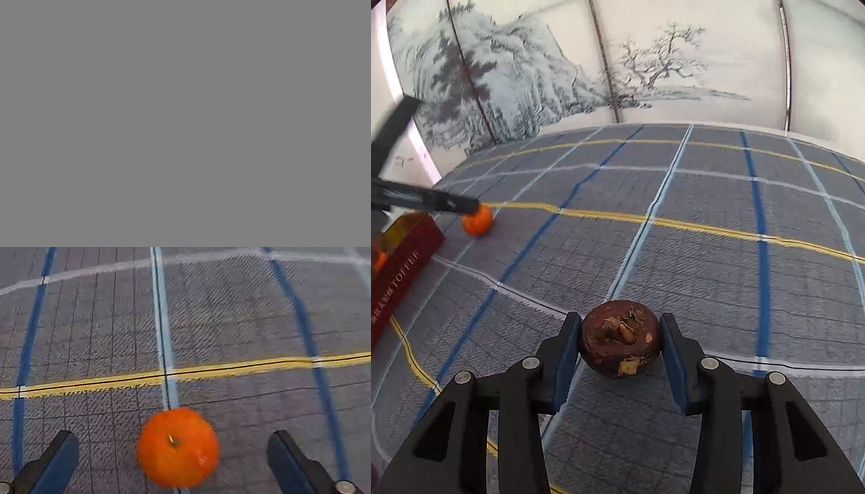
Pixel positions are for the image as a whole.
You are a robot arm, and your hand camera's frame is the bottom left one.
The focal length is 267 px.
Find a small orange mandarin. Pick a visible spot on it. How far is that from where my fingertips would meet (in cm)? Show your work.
Where the fingertips would meet: pixel (174, 431), depth ≈ 13.1 cm
Small orange mandarin: pixel (176, 448), depth ≈ 11.8 cm
Ahead = object depth − fingertip depth = 11.8 − 13.1 = -1.3 cm
Right of the fingertips ≈ 0.2 cm
Down from the fingertips ≈ 0.5 cm
Straight-line distance = √(ahead² + right² + down²) = √((-1.3)² + 0.2² + 0.5²) = 1.4 cm
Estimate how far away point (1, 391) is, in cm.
16.8
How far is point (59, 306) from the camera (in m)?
0.200
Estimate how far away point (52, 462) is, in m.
0.084
